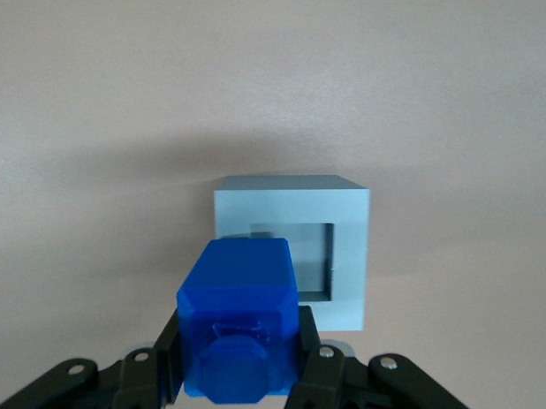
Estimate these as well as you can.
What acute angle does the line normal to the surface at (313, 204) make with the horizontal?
89 degrees
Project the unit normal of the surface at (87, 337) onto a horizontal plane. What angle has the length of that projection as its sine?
0 degrees
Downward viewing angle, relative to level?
79 degrees
